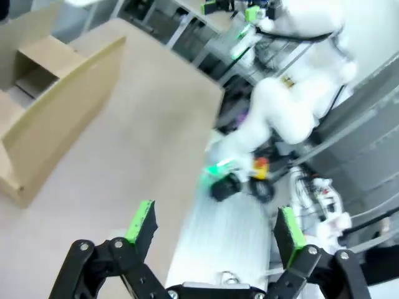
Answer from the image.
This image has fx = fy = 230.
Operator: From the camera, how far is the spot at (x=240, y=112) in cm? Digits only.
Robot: 219.1
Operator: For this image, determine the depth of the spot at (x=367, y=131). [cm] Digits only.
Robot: 228.3
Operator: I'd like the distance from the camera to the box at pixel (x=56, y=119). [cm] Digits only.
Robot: 32.8
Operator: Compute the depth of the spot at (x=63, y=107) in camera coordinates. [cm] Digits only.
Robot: 33.2
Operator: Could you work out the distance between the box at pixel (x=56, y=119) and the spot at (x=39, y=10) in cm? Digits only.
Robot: 27.6
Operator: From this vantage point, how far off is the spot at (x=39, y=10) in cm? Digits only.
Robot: 33.2
